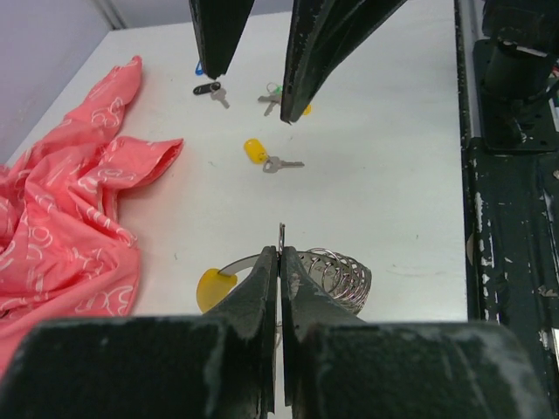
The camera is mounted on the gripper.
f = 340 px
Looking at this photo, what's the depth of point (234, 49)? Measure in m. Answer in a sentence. The depth at point (234, 49) is 0.167 metres.
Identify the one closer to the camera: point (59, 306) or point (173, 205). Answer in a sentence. Between point (173, 205) and point (59, 306), the nearer to the camera turns out to be point (59, 306).
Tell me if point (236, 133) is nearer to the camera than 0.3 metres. no
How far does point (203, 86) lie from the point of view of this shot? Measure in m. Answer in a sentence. From the lens, point (203, 86) is about 0.556 metres away.
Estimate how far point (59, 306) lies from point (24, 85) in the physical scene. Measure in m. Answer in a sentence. Measured in 3D, the distance from point (24, 85) to point (59, 306) is 0.509 metres.
